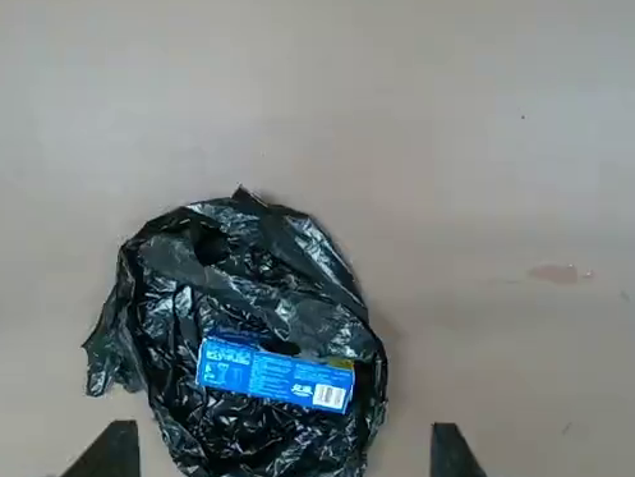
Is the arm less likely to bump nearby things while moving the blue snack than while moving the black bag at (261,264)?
yes
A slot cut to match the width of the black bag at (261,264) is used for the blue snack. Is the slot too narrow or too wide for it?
too wide
